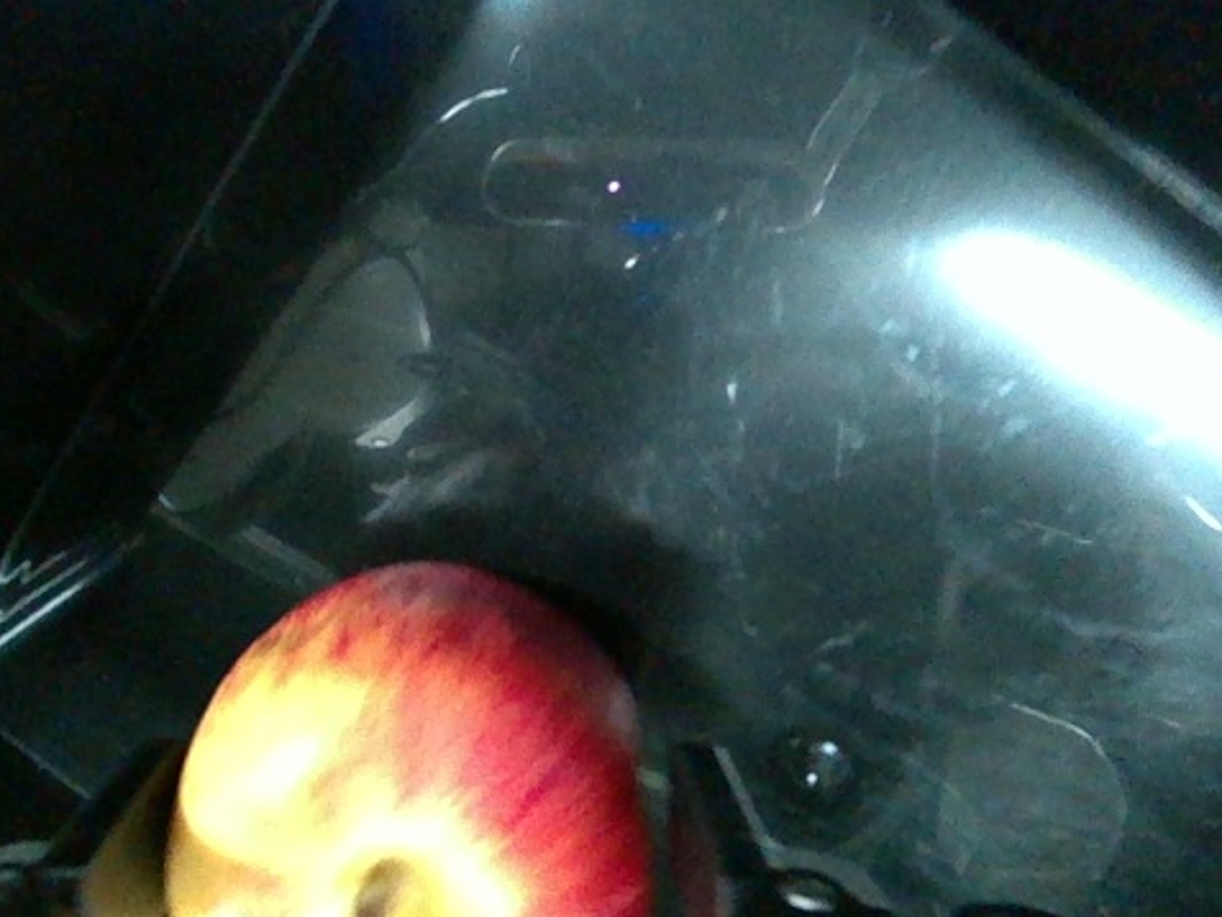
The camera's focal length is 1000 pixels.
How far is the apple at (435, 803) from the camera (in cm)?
13.7
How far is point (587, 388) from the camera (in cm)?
17.3
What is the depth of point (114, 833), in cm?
12.6
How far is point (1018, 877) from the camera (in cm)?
17.5
